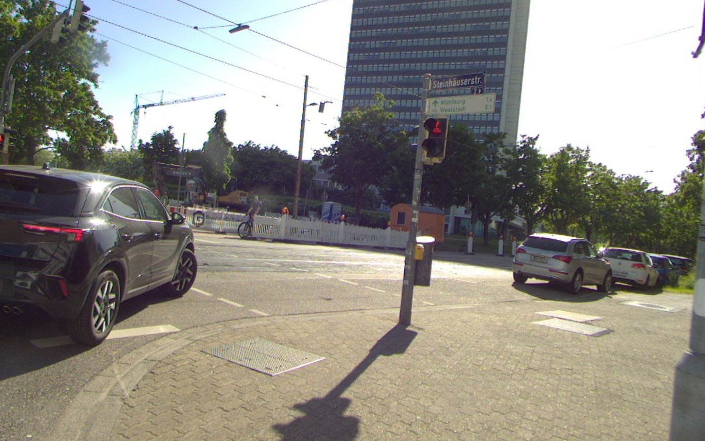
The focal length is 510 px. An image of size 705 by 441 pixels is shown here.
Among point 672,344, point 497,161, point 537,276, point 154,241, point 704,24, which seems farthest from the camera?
point 497,161

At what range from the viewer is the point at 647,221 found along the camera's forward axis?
79.1 meters

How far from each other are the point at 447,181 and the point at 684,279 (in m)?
21.6

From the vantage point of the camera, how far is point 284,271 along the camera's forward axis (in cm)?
1151

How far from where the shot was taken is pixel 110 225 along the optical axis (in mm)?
4790

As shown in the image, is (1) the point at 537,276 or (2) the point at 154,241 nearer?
(2) the point at 154,241

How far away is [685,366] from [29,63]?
36802mm

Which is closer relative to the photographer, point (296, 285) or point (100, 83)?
point (296, 285)

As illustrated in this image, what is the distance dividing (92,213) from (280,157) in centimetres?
5900

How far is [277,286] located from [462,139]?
121 feet

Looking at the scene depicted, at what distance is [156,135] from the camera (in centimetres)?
4140

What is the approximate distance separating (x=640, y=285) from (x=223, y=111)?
23.0 metres

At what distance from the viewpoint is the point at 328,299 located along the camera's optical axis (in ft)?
29.3

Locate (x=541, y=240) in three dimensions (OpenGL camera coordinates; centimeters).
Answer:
(579, -57, -1612)

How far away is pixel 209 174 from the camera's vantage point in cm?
2980

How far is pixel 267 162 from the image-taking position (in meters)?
60.6

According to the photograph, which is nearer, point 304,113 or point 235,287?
point 235,287

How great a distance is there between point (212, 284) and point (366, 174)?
32.0 m

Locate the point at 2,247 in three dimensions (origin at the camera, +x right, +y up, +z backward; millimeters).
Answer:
(-2782, -209, -3893)

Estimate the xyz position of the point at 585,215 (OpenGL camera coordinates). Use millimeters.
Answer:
(28597, 640, -64937)

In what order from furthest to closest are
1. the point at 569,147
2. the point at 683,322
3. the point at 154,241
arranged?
the point at 569,147, the point at 683,322, the point at 154,241

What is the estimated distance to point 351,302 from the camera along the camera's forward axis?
9014 millimetres

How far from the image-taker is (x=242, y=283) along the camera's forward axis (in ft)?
30.2
